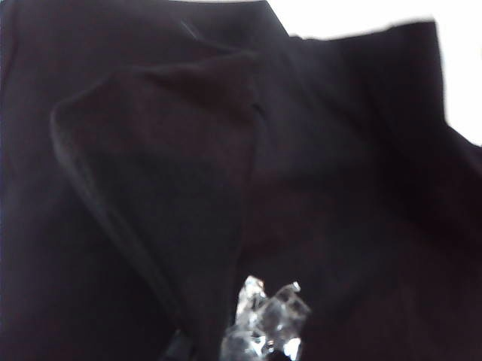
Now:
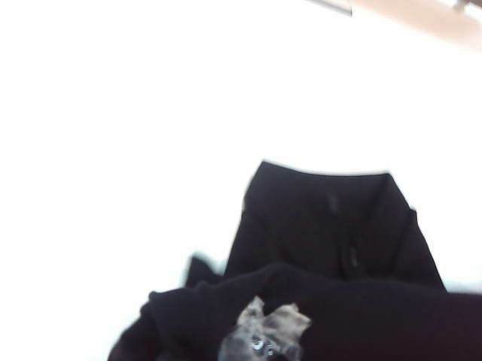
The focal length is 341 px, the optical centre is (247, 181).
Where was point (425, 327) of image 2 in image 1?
out of view
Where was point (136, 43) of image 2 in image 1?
out of view
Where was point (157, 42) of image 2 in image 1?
out of view
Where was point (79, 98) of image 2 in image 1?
out of view
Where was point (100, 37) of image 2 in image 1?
out of view
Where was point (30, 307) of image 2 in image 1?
out of view
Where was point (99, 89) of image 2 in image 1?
out of view
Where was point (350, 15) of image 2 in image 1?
out of view
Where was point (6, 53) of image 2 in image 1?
out of view
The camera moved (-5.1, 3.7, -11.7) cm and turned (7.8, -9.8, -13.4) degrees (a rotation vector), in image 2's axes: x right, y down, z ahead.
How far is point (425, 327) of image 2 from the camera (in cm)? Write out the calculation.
In image 1: out of view, so can't triangulate
Depth ~ 27.3 cm
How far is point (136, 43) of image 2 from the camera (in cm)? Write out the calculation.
In image 1: out of view, so can't triangulate
Depth ~ 32.2 cm
